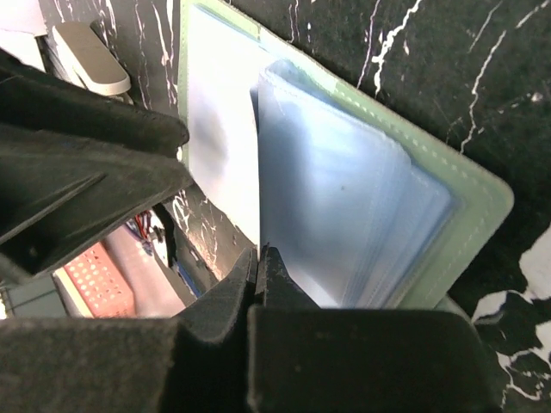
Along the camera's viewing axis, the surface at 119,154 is 15 centimetres out.
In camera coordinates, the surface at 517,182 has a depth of 8 centimetres.
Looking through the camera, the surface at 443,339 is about 3 centimetres away.
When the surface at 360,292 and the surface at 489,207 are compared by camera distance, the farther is the surface at 360,292.
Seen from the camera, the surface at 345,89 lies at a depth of 11 centimetres.
